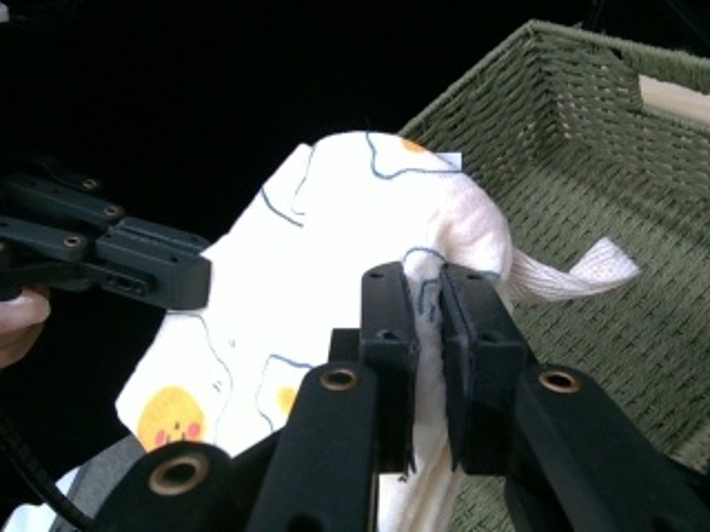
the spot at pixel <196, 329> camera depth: 0.185 m
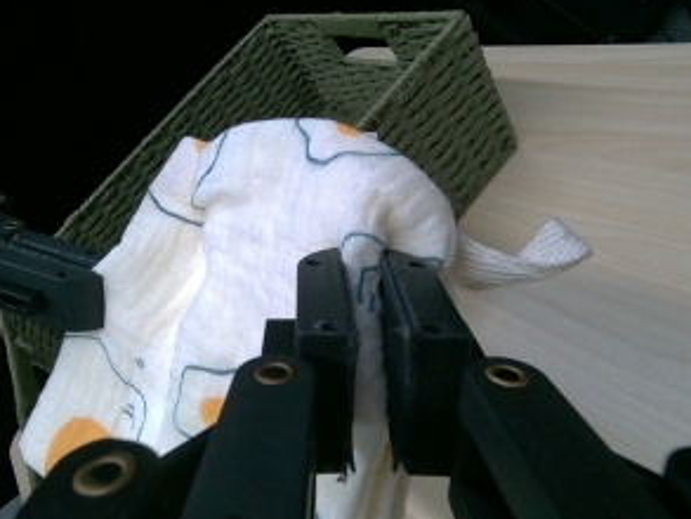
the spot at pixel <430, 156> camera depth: 0.354 m
